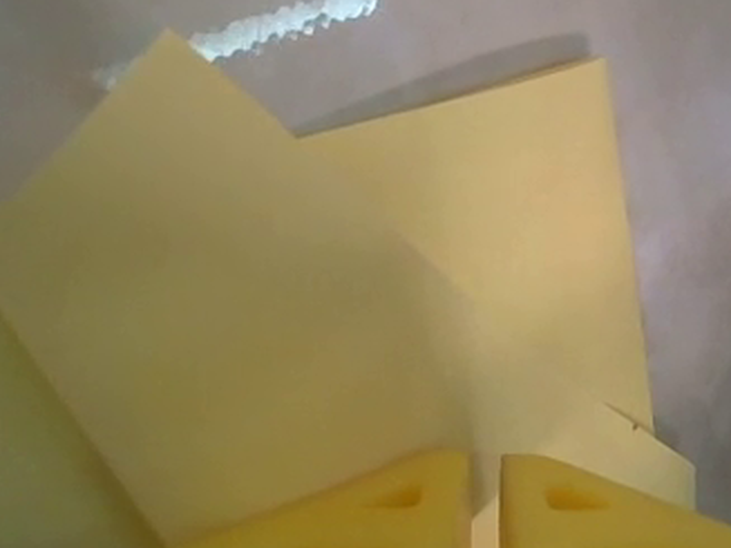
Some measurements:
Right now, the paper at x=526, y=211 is 0.031m from the gripper tips.
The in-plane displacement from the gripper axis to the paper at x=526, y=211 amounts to 0.005m right and 0.024m up.
